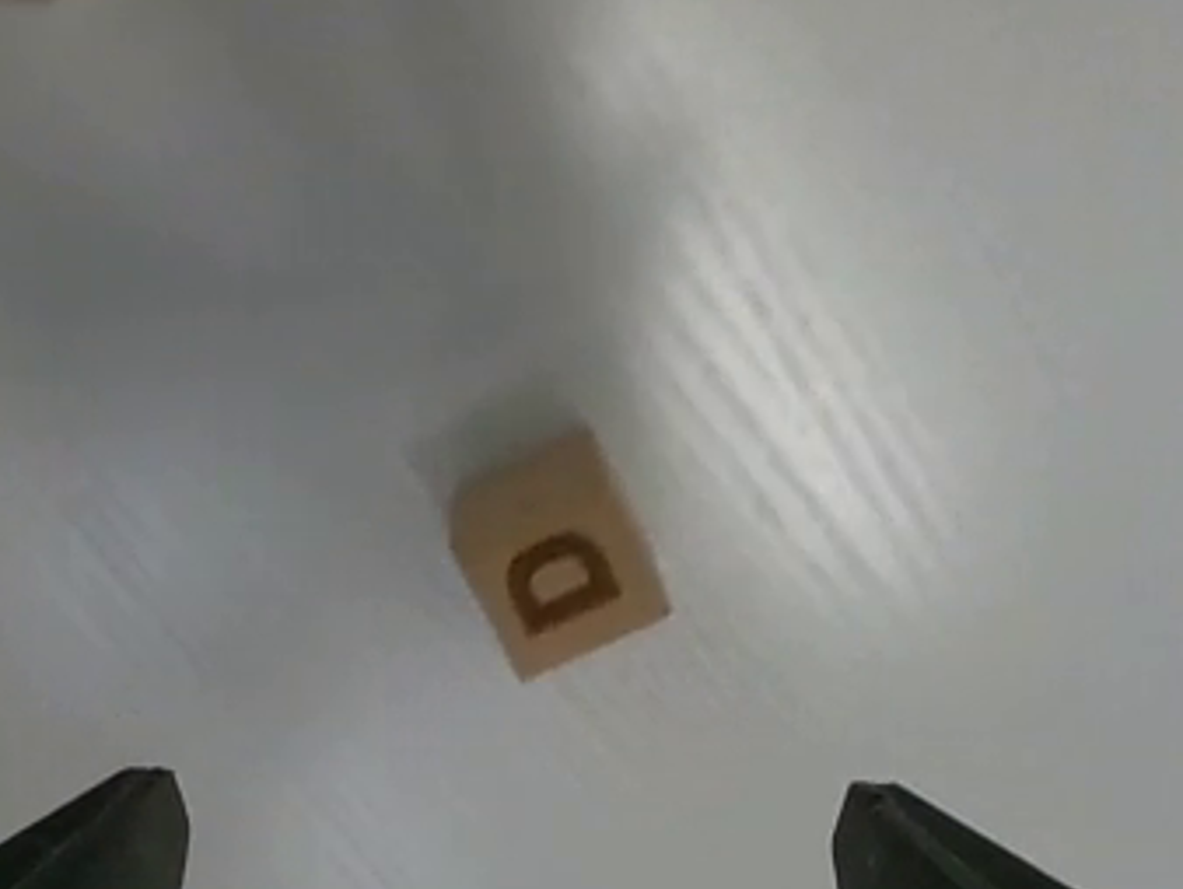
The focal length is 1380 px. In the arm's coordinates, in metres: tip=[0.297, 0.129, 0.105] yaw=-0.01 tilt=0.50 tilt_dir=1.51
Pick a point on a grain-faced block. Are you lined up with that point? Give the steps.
Grain-faced block: at (547, 537)
Where the gripper would land: (485, 554)
Gap right in the picture ≈ 0.011 m
Gap up in the picture ≈ 0.003 m
Picture right, in the arm's axes = (cos(yaw), sin(yaw)) = (cos(-0.01), sin(-0.01)) = (1.000, -0.010)
Picture up, in the arm's axes = (-sin(yaw), cos(yaw)) = (0.010, 1.000)
Move = gap right × picture right + gap up × picture up = 0.011 × (1.000, -0.010) + 0.003 × (0.010, 1.000) = (0.011, 0.003) m
Target = tip + move = (0.297, 0.129) + (0.011, 0.003) = (0.308, 0.132) m
Distance to move = √(0.011² + 0.003²) = 0.011 m
Lined up (within 0.02 m)? 0.011 < 0.02, so yes
